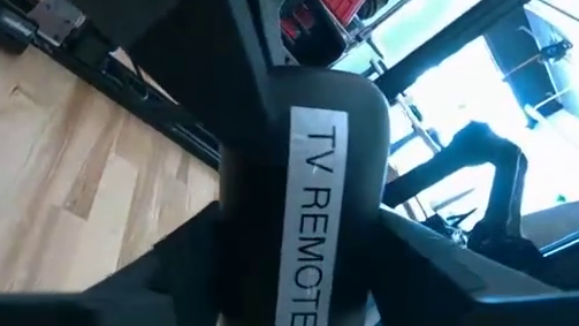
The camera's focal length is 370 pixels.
**Question:** Give me the range from the camera to the spot at pixel 252,274.
**Answer:** 0.085 m

**Question:** Give me the range from the camera to the black TV remote at 311,221.
**Answer:** 0.083 m

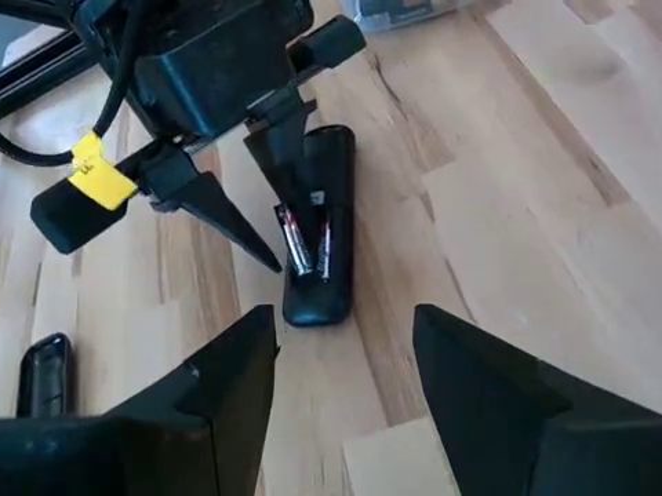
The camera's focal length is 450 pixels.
**Question:** Give me the range from the camera to the remote at 319,222.
**Answer:** 0.265 m

**Question:** Give me the range from the camera to the spot at pixel 98,397.
**Answer:** 0.280 m

